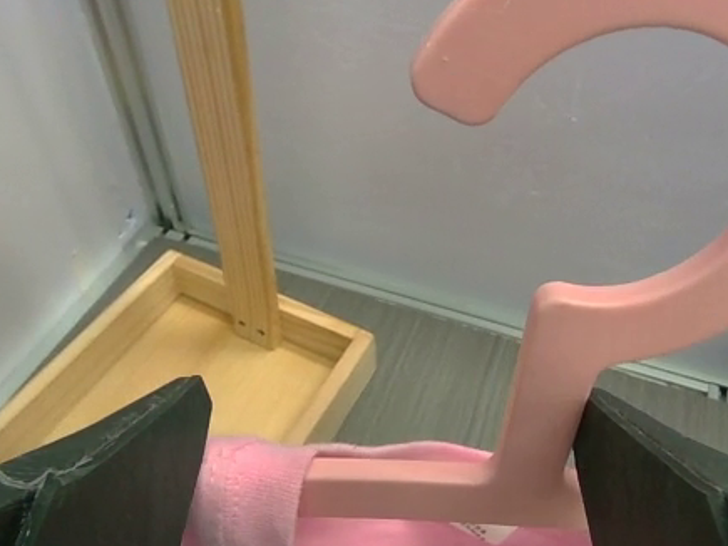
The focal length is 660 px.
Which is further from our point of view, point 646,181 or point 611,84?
point 646,181

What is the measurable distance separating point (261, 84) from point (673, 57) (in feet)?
1.194

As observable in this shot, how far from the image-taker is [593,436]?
128 mm

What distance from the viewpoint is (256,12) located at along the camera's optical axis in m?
0.594

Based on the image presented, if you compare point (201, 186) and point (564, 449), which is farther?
point (201, 186)

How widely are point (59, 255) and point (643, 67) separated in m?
0.570

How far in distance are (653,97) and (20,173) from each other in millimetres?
547

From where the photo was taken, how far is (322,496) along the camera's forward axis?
147 millimetres

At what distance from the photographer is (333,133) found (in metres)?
0.648

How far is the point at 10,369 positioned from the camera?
2.136 feet

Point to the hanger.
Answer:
[564, 350]

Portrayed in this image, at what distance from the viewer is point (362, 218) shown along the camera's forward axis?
0.706 metres

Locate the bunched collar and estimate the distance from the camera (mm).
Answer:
(250, 493), 145 mm

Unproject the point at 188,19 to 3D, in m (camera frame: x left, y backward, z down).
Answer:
(0.105, -0.409, -0.152)

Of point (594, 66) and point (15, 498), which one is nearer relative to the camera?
point (15, 498)

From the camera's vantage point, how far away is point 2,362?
2.112 ft

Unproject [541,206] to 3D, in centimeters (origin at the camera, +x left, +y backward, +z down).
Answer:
(-16.6, -61.0, -6.1)

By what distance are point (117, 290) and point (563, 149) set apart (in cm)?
48.4

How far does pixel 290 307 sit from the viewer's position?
24.18 inches
